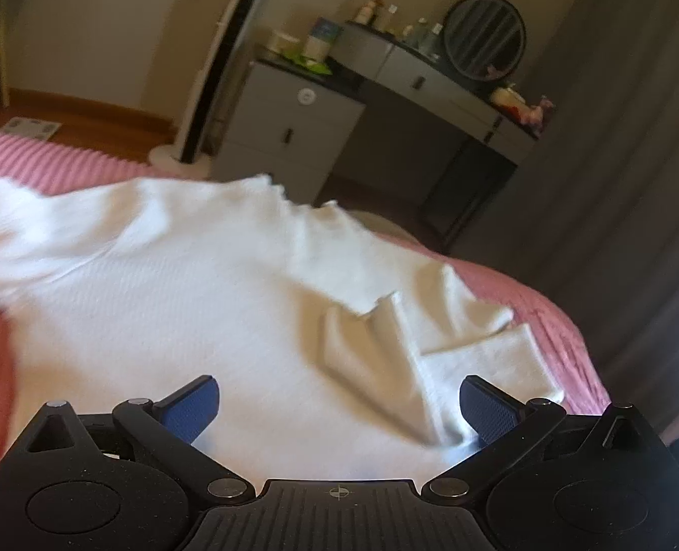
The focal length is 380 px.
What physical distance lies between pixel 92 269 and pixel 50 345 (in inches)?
2.78

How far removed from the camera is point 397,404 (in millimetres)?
253

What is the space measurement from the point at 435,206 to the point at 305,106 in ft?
3.31

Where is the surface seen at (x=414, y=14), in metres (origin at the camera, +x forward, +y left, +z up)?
(1.257, -0.306, 1.075)

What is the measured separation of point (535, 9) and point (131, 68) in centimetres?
181.2

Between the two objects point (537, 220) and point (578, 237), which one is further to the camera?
point (537, 220)

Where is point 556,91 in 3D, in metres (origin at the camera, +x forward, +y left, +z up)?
(1.299, -0.941, 0.812)

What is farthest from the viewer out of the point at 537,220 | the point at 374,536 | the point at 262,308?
the point at 537,220

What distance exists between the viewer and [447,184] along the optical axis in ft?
6.02

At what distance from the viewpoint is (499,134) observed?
1.31 m

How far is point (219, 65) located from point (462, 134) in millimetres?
1179

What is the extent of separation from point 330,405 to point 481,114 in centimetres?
133.4

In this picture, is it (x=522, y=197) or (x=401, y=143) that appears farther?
(x=401, y=143)

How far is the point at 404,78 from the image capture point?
1.12m

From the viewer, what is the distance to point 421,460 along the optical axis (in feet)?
0.78

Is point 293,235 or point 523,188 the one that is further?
point 523,188

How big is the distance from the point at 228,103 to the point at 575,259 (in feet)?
4.39

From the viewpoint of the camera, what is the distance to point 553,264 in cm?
121.3

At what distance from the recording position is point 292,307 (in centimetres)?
29.1

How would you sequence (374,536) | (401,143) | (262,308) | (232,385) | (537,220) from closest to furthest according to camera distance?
1. (374,536)
2. (232,385)
3. (262,308)
4. (537,220)
5. (401,143)

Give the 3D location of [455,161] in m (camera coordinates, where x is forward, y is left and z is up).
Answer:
(1.793, -0.587, 0.584)

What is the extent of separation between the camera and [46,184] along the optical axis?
259 mm

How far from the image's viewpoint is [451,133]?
5.564 ft
